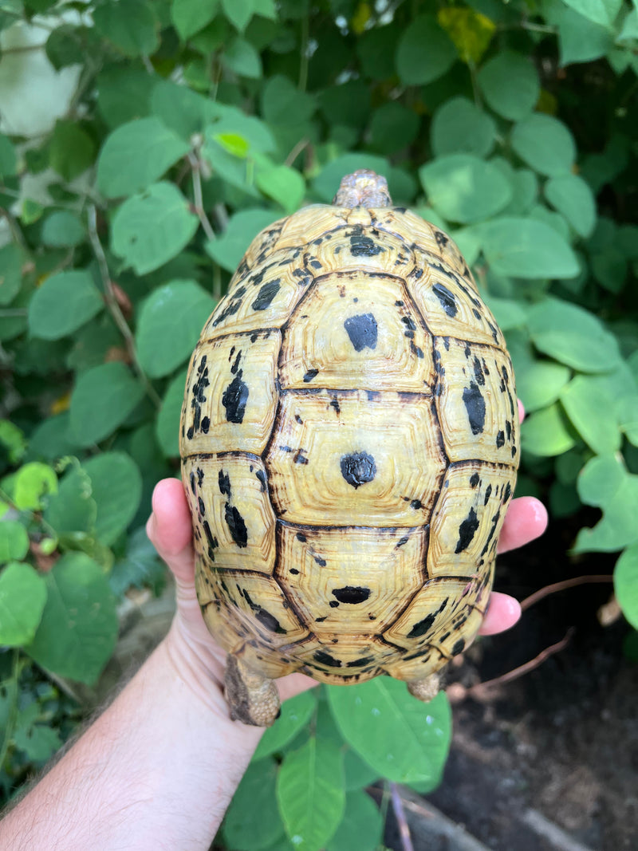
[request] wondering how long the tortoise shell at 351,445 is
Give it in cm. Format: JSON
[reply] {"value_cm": 20.6}
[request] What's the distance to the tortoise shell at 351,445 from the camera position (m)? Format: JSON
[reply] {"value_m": 0.319}
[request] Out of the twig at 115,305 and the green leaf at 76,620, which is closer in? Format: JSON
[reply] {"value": "green leaf"}
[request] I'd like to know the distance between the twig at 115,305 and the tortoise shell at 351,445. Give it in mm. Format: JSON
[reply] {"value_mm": 217}
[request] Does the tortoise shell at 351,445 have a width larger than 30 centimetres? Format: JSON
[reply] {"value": false}
